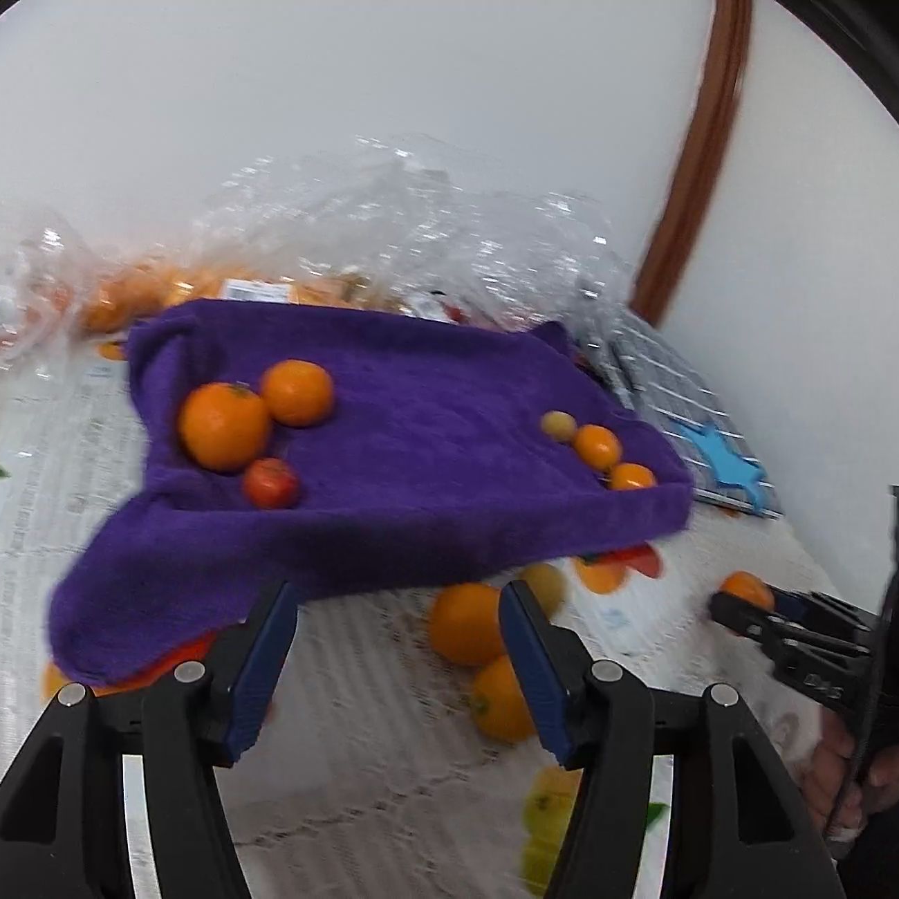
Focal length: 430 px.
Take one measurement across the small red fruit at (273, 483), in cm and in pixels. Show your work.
Physical size: about 2.5 cm
Endpoints: (242, 483), (298, 483)
Apparent size = 298 - 242 = 56 px
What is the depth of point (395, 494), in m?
0.215
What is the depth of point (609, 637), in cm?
18.5
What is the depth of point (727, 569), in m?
0.259
